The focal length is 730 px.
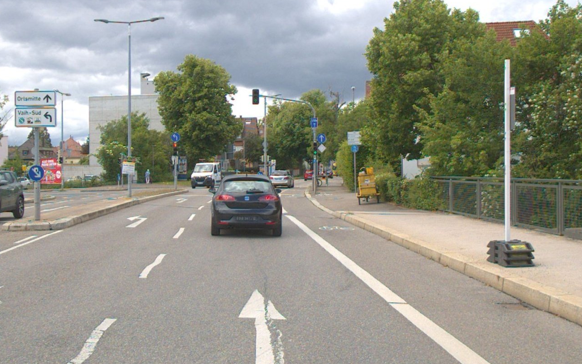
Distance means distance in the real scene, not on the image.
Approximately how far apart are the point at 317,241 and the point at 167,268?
18.2ft

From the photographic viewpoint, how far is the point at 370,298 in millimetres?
9250

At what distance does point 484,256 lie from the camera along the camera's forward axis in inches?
491

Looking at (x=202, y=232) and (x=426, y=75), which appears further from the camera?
(x=426, y=75)

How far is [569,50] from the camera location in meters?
21.6

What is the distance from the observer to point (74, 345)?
21.2ft

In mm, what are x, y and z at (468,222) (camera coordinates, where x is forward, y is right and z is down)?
(19601, 4665, 1013)

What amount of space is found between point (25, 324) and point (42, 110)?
1285cm

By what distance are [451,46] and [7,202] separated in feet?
54.7

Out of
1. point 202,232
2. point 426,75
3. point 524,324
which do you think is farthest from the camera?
point 426,75

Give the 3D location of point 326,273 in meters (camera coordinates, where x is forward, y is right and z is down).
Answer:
(11.75, 0.57, 1.38)

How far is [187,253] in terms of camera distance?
14.0m

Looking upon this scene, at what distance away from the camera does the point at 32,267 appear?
465 inches

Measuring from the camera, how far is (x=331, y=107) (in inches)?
2523

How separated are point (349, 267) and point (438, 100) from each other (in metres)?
14.1

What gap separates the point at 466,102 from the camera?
27433 mm

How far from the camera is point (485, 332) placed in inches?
296

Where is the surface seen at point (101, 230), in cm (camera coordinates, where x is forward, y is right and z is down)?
(1898, -497, 122)

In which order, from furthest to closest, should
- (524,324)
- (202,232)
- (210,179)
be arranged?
1. (210,179)
2. (202,232)
3. (524,324)

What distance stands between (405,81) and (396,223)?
335 inches

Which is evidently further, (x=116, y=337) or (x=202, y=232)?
(x=202, y=232)

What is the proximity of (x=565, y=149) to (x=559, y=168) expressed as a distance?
0.57 metres

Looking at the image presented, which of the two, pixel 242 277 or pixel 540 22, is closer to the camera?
pixel 242 277
